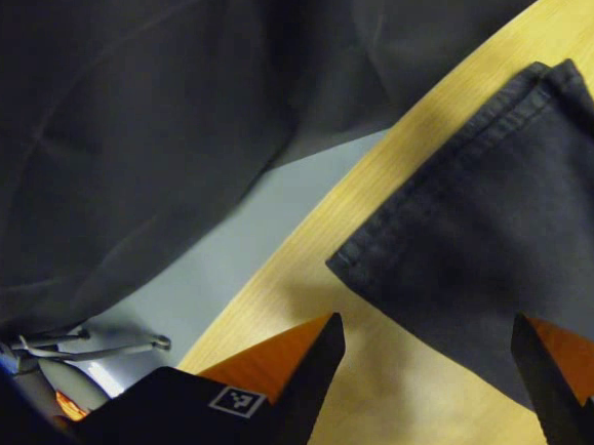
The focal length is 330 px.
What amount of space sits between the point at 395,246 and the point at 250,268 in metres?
0.863

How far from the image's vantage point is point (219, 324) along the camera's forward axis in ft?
0.655

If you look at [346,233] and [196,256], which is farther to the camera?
[196,256]

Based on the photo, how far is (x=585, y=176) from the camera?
15.5cm

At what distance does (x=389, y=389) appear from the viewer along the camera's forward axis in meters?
0.170

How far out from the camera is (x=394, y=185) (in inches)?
7.34

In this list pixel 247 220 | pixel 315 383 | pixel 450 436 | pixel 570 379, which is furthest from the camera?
pixel 247 220

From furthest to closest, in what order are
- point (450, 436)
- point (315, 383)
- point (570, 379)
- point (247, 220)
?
1. point (247, 220)
2. point (450, 436)
3. point (315, 383)
4. point (570, 379)

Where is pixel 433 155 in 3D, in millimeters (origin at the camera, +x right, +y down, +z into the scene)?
(81, -46, 182)

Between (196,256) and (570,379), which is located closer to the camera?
(570,379)

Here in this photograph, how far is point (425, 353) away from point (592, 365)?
107 mm

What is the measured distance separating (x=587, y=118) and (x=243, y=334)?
0.293 meters

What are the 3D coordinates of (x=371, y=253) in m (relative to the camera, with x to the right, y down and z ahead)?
(0.042, 0.020, 0.183)

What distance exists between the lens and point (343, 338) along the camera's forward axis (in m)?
0.159

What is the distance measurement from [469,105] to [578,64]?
0.419 feet

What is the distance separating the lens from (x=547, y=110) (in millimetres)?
167

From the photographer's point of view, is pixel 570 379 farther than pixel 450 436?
No

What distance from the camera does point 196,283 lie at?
1.042 m

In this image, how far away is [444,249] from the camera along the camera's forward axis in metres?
0.175

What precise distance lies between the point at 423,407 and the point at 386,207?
14.4cm

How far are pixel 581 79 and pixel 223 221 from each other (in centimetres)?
97.1

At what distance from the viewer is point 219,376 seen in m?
0.104

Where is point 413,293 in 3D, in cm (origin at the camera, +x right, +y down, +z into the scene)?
(6.4, 4.8, 17.7)
